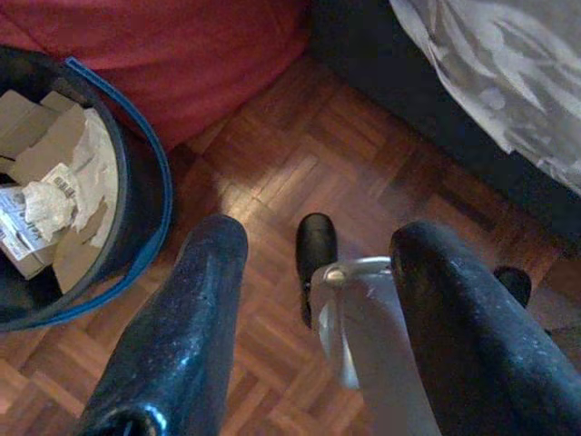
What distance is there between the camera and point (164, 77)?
1.465 feet

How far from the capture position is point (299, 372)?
626 mm

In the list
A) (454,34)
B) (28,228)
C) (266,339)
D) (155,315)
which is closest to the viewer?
(155,315)

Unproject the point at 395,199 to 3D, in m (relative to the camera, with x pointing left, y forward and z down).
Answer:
(-0.181, 0.637, -0.030)

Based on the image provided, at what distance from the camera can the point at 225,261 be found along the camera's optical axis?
0.253 feet

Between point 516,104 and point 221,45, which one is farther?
point 221,45

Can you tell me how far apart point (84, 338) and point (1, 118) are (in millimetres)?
381

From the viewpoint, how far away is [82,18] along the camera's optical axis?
337mm

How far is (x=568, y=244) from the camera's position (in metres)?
0.626

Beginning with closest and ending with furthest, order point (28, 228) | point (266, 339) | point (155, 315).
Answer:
point (155, 315), point (28, 228), point (266, 339)

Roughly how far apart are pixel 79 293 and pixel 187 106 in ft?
0.959

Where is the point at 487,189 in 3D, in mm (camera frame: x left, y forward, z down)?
(-340, 630, -47)

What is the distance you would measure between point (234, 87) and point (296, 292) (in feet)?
1.146

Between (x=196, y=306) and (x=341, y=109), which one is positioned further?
(x=341, y=109)

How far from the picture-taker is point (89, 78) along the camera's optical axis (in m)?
0.377

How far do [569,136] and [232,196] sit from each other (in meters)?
0.468

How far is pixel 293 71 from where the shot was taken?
63.9cm

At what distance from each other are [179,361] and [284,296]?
58.8 cm

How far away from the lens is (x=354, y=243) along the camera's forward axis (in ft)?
2.067

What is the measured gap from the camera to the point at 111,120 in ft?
1.171

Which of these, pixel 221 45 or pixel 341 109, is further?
pixel 341 109

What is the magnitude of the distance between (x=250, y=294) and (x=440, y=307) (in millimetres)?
576

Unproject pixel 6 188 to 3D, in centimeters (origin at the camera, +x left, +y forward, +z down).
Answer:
(35.7, 45.8, -3.5)
